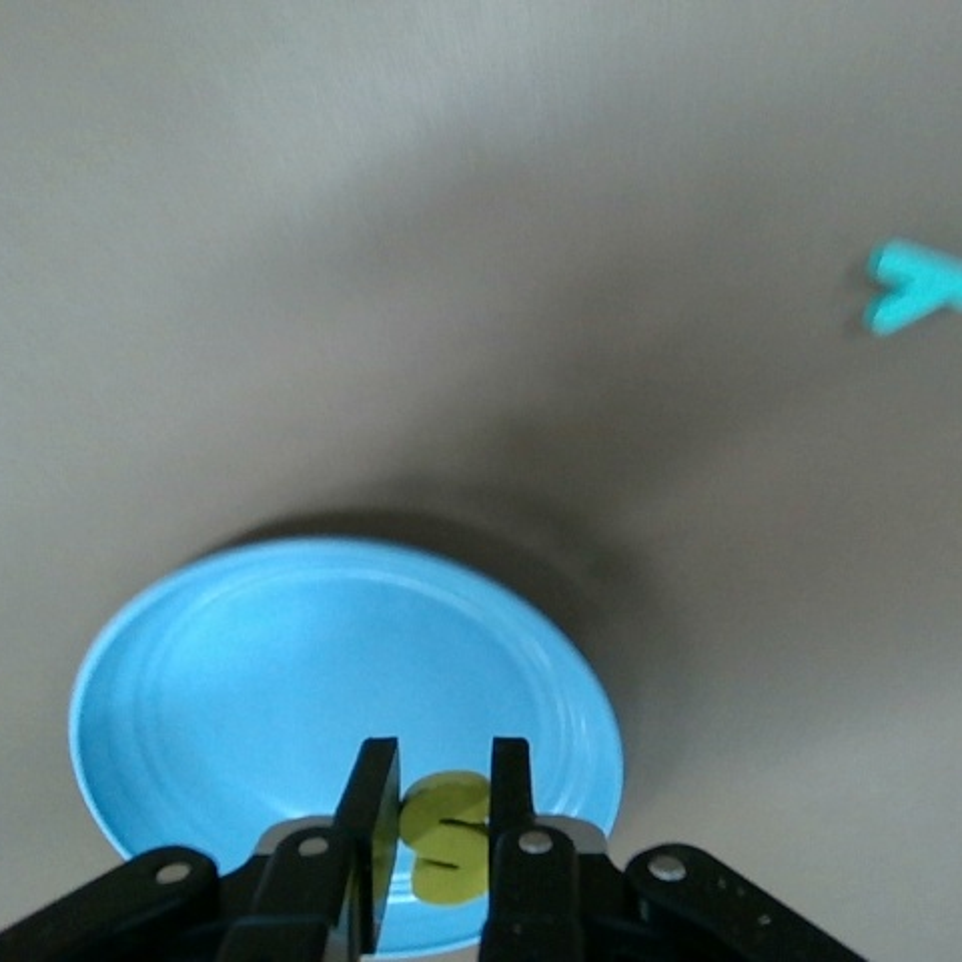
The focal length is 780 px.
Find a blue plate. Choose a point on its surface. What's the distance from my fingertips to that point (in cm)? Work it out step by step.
Where the fingertips would meet: pixel (442, 783), depth ~ 16.4 cm
Blue plate: pixel (229, 700), depth ~ 28.7 cm
Ahead = object depth - fingertip depth = 28.7 - 16.4 = 12.3 cm
Right of the fingertips ~ -8.7 cm
Down from the fingertips ~ 1.6 cm
Straight-line distance = sqrt(ahead**2 + right**2 + down**2) = sqrt(12.3**2 + (-8.7)**2 + 1.6**2) = 15.2 cm
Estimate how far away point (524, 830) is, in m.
0.12
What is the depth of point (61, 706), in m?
0.30
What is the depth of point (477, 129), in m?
0.22
